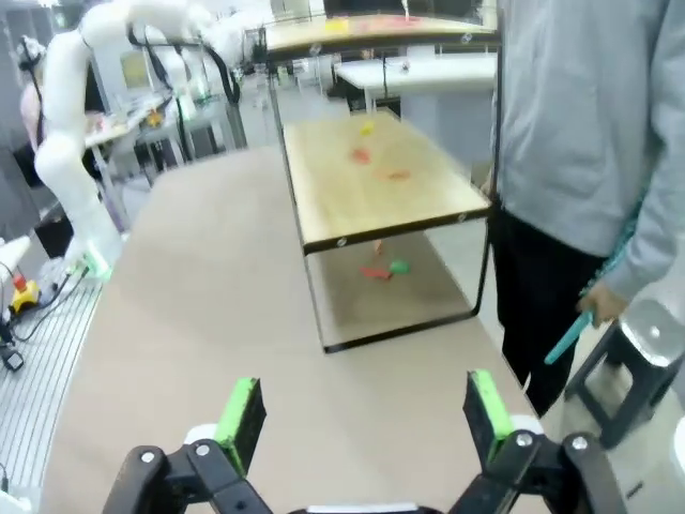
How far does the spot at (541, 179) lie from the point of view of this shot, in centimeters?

approximately 58.0 cm

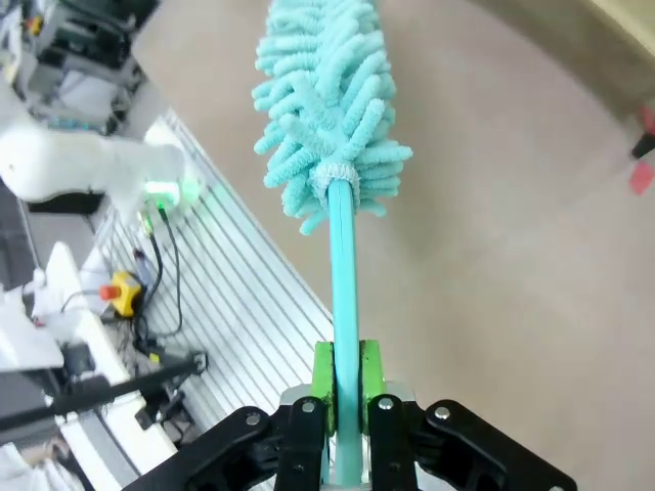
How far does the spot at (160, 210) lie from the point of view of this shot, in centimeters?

approximately 70.1 cm

